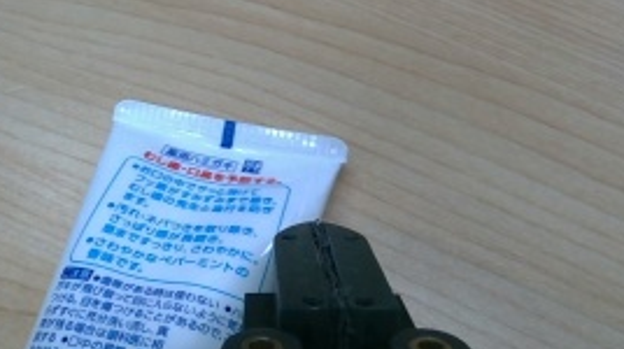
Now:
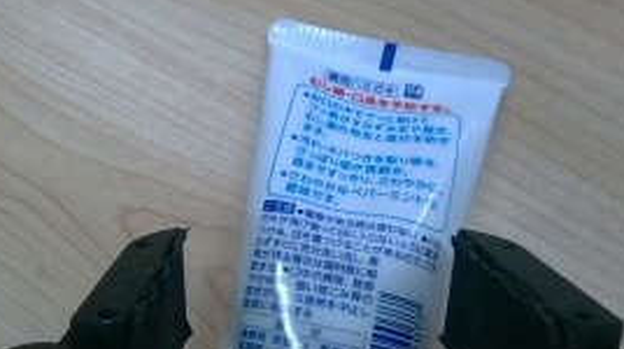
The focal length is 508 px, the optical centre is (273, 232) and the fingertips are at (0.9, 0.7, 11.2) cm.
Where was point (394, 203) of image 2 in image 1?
[201, 270]
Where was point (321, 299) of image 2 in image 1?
out of view
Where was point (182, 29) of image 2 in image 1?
[10, 119]
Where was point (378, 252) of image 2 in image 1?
[170, 321]
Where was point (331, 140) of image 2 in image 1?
[153, 210]
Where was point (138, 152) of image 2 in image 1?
out of view
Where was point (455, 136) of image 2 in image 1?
[280, 205]
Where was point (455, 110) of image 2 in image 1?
[286, 182]
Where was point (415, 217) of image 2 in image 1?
[219, 285]
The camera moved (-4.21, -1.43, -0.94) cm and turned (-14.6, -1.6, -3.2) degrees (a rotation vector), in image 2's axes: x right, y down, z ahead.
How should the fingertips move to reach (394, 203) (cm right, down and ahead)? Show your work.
In image 1: (201, 270)
Lens distortion: small
With the camera's turn undone = (201, 270) rotated by (14.6, 1.6, 3.2) degrees = (216, 136)
Shift in x = 216 - 394 = -178 px
Pixels from centre = 216 - 273 = -57 px
Depth = (focal length * move right - pixels from centre * move ahead) / shift = (508 * (-4.21) - (-57) * (-0.94)) / (-178) = (-2138.68 - 53.58) / (-178) = -2192.26 / (-178) = 12.3 cm
Right of the camera = (x - centre x) * depth / focal length = (394 - 273) * 12.3 / 508 = 2.9 cm
Down from the camera = (y - centre y) * depth / focal length = (203 - 232) * 12.3 / 508 = -0.7 cm
Offset = (right, down, depth) - fingertips = (2.9, -0.7, 12.3) - (0.9, 0.7, 11.2) = (2.0, -1.4, 1.1) cm
Between the fingers? maybe
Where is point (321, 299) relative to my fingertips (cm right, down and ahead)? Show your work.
In image 1: out of view, so can't triangulate
Depth ~ 11.5 cm
Right of the camera = (x - centre x) * depth / focal length = (321 - 273) * 11.5 / 508 = 1.1 cm
Down from the camera = (y - centre y) * depth / focal length = (299 - 232) * 11.5 / 508 = 1.5 cm
Offset = (right, down, depth) - fingertips = (1.1, 1.5, 11.5) - (0.9, 0.7, 11.2) = (0.2, 0.8, 0.3) cm
Between the fingers? yes
